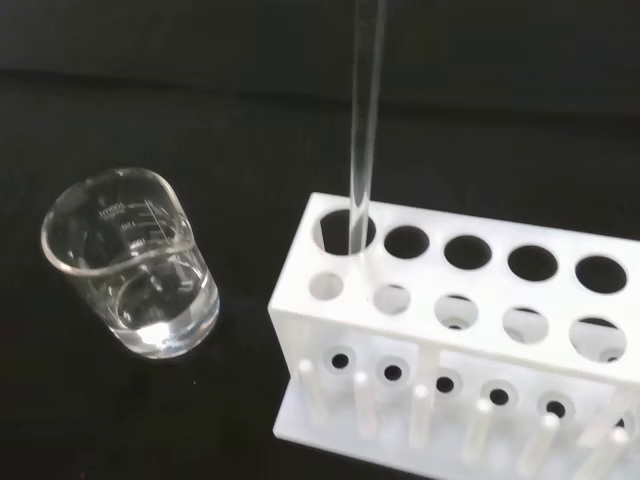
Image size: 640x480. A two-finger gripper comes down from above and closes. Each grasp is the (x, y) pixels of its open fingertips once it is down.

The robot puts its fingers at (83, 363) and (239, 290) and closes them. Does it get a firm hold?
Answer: No

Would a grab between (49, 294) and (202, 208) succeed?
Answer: Yes

